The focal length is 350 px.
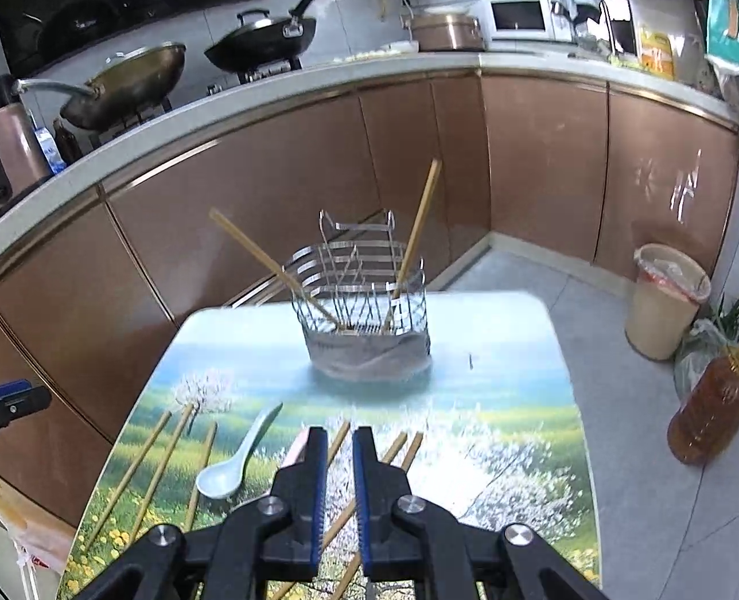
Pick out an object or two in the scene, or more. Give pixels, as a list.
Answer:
- wire utensil basket (365,306)

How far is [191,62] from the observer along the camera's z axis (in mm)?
846

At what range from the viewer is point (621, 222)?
0.939 m

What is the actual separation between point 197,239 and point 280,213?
7.12 inches

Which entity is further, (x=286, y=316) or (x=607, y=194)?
(x=607, y=194)

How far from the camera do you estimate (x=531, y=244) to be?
128.3cm

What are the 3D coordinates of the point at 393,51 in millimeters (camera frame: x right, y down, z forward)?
(124, -1062, 1223)

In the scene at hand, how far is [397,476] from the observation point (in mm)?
86

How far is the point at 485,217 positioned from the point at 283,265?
90.9cm

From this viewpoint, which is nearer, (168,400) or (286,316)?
(168,400)

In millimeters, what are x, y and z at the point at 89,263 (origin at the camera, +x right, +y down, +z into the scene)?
(-440, -74, 429)

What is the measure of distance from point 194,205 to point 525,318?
55.4 centimetres

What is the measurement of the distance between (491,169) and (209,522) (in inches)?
52.94

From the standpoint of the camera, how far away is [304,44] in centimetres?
77.0

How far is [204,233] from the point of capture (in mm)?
572

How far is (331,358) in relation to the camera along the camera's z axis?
382mm

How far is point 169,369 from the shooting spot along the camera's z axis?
1.589 ft
